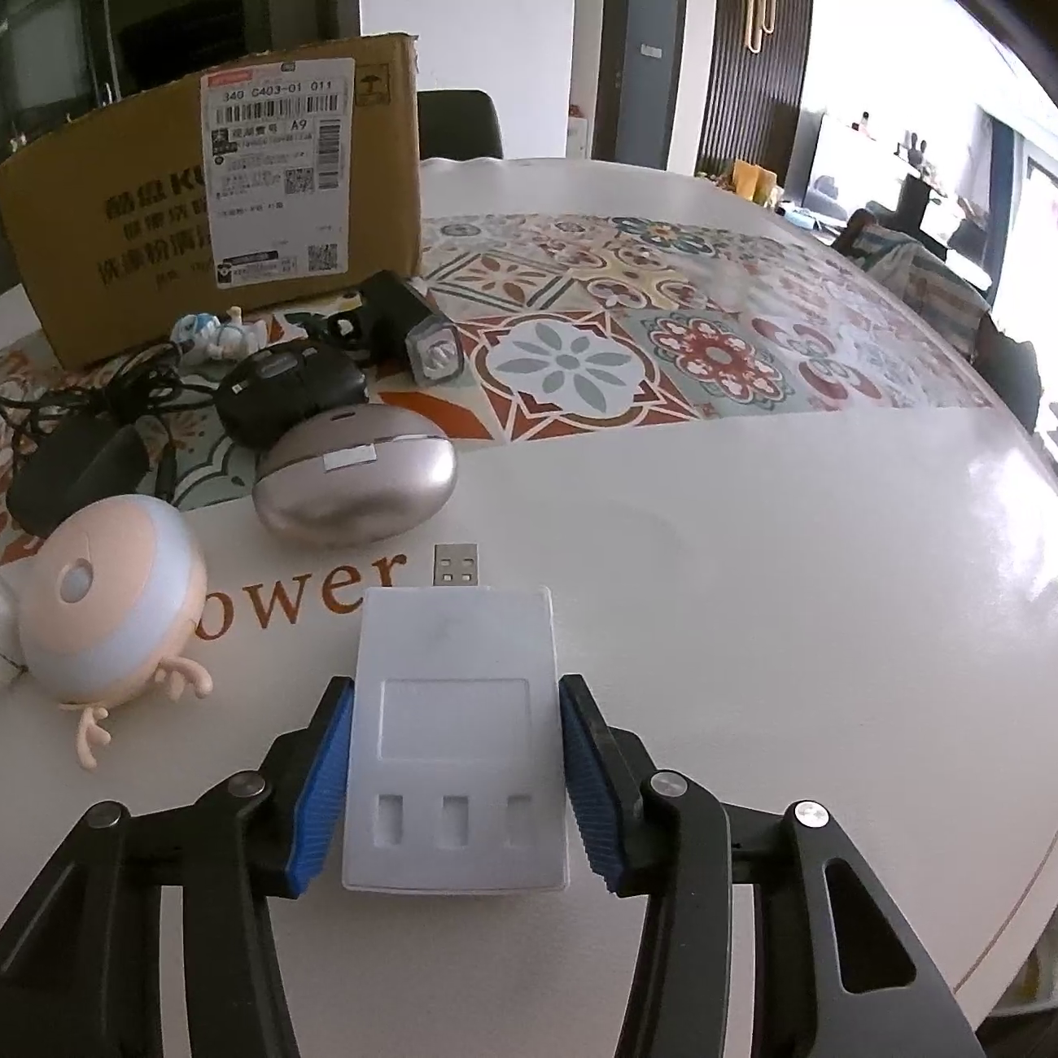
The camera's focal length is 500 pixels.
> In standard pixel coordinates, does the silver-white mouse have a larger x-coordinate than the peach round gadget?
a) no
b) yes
b)
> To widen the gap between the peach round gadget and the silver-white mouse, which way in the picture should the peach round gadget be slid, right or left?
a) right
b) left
b)
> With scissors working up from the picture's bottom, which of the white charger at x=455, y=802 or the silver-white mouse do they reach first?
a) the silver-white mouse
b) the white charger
b)
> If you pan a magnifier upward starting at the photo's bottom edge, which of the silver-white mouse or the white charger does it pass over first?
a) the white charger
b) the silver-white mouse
a)
